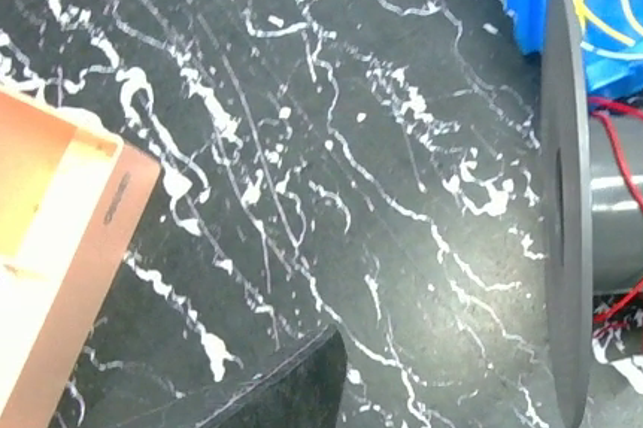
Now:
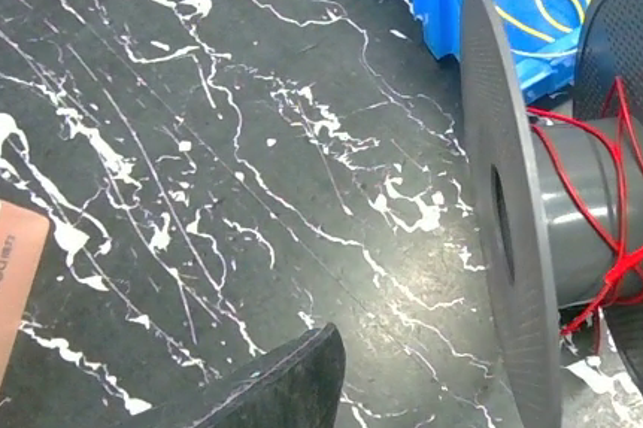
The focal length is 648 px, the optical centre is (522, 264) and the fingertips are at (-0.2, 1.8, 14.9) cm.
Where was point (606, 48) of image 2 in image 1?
out of view
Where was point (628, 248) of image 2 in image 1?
out of view
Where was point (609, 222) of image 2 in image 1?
out of view
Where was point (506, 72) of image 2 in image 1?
[572, 55]
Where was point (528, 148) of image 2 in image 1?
[583, 127]
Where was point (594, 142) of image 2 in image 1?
out of view
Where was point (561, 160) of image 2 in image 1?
[622, 151]
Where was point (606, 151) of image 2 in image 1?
out of view
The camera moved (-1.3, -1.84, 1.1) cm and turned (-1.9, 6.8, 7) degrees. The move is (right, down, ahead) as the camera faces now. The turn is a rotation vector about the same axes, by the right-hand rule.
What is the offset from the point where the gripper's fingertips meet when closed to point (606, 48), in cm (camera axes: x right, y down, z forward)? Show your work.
Same point in image 1: out of view, so can't triangulate
Depth by eye ≈ 28.7 cm
Right of the camera = (x - centre x) * depth / focal length = (606 - 522) * 28.7 / 648 = 3.7 cm
Down from the camera = (y - centre y) * depth / focal length = (48 - 264) * 28.7 / 648 = -9.6 cm
From the fingertips = (right, down, depth) - fingertips = (3.7, -9.6, 28.7) - (-0.2, 1.8, 14.9) = (3.9, -11.4, 13.8) cm
Is that point where the fingertips would close? no
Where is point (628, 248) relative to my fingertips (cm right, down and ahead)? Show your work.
Same point in image 1: out of view, so can't triangulate
Depth by eye ≈ 25.4 cm
Right of the camera = (x - centre x) * depth / focal length = (628 - 522) * 25.4 / 648 = 4.2 cm
Down from the camera = (y - centre y) * depth / focal length = (248 - 264) * 25.4 / 648 = -0.6 cm
From the fingertips = (right, down, depth) - fingertips = (4.2, -0.6, 25.4) - (-0.2, 1.8, 14.9) = (4.4, -2.4, 10.5) cm
Is that point where the fingertips would close? no
